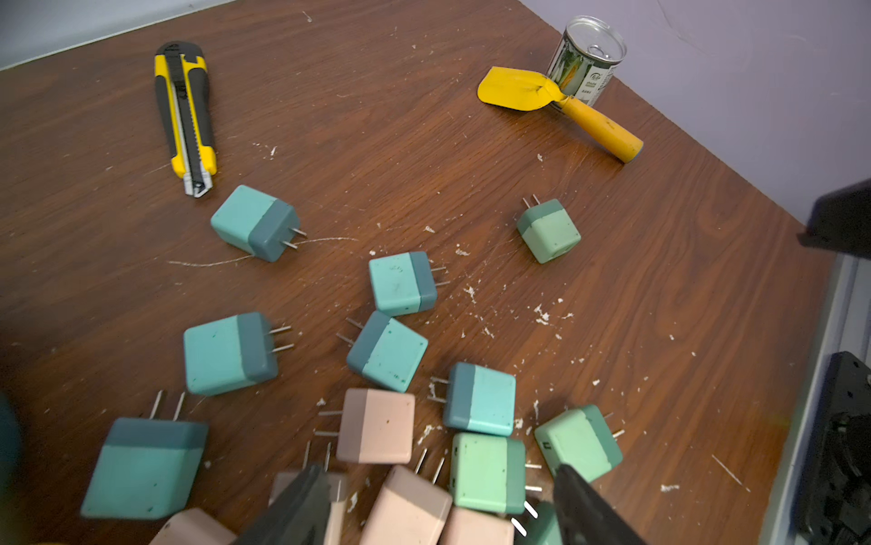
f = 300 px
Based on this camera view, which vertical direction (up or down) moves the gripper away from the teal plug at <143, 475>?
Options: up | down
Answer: up
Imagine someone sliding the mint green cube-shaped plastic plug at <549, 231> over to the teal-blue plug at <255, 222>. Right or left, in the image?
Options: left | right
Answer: left
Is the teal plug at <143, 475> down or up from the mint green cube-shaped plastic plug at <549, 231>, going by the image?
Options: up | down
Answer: down
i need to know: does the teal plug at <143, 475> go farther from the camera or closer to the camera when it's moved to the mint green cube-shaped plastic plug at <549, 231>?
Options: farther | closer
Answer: farther
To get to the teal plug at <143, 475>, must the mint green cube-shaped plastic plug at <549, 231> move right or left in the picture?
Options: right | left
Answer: left
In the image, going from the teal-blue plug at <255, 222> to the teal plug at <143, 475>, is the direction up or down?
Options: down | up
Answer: down
